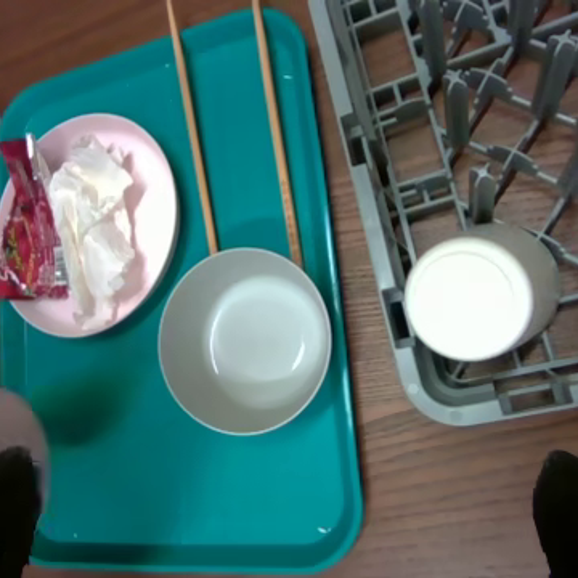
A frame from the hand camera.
Relative to the hand, does the crumpled tissue @ (x=93, y=217) fall on the left or right? left
Give a pixel on a smaller plate, and its distance along the optical axis in centimeters. (x=148, y=174), 42.1 cm
Report the distance the empty bowl lies ahead of the fingertips along the gripper's heading. 25.7 cm
